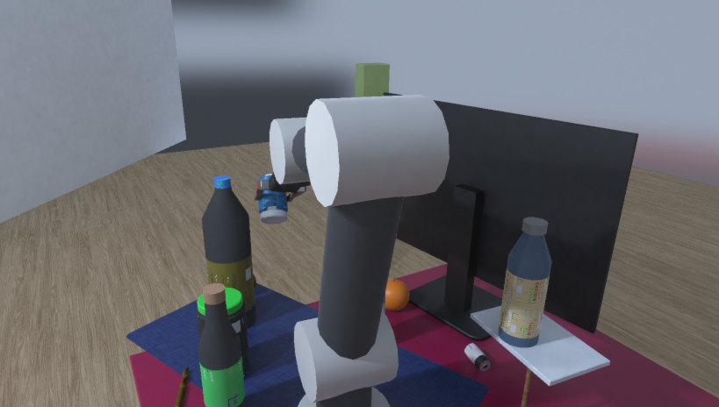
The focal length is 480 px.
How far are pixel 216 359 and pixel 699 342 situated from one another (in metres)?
2.193

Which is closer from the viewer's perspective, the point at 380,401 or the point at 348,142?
the point at 348,142

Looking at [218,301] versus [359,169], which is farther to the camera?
[218,301]

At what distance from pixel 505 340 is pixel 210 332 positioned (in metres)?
0.411

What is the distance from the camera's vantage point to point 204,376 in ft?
2.291

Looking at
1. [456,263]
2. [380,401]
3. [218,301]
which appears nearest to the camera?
[218,301]

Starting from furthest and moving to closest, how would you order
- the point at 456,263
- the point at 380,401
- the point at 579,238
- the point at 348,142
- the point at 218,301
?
1. the point at 456,263
2. the point at 579,238
3. the point at 380,401
4. the point at 218,301
5. the point at 348,142

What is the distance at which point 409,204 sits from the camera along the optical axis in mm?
1129

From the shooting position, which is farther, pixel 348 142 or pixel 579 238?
pixel 579 238

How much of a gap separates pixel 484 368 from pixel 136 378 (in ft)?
2.005

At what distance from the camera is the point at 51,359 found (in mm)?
1893

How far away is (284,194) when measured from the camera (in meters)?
1.013

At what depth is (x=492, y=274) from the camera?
0.976 meters

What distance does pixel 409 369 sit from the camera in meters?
0.867

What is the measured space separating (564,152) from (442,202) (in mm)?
303

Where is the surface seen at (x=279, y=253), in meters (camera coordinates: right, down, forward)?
(-0.467, 0.290, 2.810)

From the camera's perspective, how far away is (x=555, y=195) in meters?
0.832

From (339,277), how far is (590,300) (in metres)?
0.497

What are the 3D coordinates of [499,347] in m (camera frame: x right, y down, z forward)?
(0.272, 0.279, 0.931)

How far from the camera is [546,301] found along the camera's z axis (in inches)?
35.02

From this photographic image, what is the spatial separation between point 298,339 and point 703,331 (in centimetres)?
221.1

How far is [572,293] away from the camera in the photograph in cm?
84.4

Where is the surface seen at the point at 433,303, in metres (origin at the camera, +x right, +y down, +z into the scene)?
(0.163, 0.220, 1.060)
